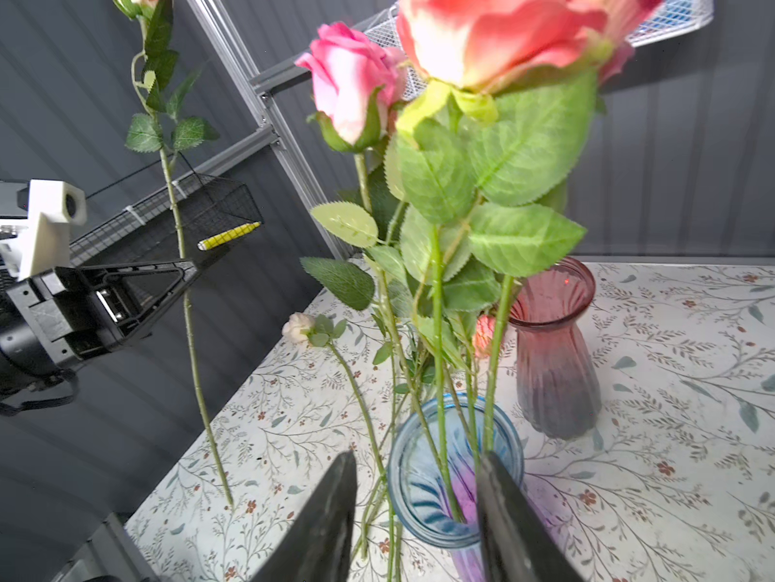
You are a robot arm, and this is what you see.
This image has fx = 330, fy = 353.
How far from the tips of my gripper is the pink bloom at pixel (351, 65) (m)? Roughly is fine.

The gap is 0.18 m.

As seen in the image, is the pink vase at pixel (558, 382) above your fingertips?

Yes.

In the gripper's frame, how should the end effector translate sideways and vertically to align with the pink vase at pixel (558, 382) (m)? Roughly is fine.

Go 0.16 m right and 0.17 m down.

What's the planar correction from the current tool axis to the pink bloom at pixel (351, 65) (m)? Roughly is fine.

Go 0.03 m left and 0.11 m up.

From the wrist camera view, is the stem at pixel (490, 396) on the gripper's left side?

no

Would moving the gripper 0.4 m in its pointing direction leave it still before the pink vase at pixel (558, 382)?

no

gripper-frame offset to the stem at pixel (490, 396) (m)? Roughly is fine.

Move the gripper 0.06 m right, 0.09 m down and 0.12 m forward.

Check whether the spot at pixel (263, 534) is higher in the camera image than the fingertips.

No.

